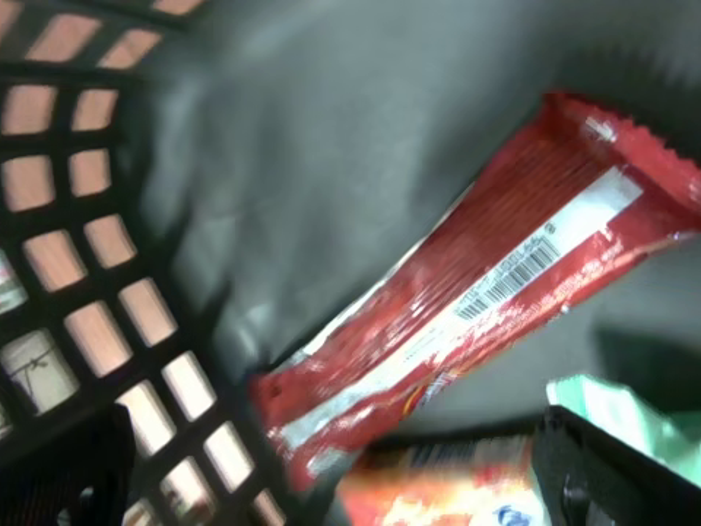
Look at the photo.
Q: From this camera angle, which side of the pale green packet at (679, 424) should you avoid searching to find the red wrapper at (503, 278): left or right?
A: Right.
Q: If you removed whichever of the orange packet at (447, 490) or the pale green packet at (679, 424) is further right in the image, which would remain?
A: The orange packet.
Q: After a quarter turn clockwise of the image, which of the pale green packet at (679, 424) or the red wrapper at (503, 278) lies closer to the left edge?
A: The pale green packet.
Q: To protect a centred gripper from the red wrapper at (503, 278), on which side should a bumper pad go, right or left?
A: Right.
